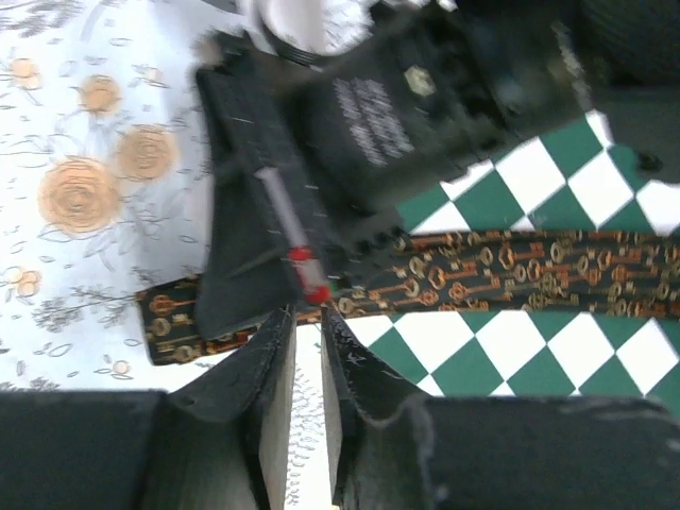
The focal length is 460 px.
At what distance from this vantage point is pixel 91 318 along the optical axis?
231 millimetres

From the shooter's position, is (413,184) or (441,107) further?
(413,184)

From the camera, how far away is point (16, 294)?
8.75 inches

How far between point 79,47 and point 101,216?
9.0 cm

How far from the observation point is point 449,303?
0.272m

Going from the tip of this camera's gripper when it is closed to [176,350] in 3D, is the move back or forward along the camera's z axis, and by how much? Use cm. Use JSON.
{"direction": "forward", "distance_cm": 6.6}

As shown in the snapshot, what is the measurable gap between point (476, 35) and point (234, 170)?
0.315ft

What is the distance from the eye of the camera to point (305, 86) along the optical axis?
15.5cm

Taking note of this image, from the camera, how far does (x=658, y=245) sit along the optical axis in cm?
30.7

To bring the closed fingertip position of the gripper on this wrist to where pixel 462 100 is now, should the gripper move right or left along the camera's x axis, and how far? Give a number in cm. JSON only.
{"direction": "right", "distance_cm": 4.7}

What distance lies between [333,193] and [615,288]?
233mm

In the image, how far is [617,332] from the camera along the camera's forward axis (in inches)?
12.26

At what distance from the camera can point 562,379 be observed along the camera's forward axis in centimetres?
30.0

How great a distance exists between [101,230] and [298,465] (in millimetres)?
170

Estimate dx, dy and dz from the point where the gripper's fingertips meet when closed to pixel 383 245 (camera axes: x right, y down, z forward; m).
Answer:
(0.029, -0.024, 0.041)

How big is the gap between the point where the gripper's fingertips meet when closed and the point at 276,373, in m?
0.059

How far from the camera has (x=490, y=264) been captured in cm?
27.5

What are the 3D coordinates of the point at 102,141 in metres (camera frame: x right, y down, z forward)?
(-0.126, -0.060, 0.234)

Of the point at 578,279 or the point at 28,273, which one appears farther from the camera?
the point at 578,279

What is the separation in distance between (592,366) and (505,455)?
12.59 inches

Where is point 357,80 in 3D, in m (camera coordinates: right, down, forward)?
(0.005, -0.054, 0.143)

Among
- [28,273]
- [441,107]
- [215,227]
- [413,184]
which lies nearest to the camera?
[441,107]

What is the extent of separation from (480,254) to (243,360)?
207mm

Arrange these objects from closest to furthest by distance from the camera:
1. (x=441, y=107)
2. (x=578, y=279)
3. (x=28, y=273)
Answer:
1. (x=441, y=107)
2. (x=28, y=273)
3. (x=578, y=279)

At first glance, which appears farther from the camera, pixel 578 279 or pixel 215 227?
pixel 578 279

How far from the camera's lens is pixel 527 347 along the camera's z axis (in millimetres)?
294

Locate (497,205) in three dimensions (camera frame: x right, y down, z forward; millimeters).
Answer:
(97, -31, 291)
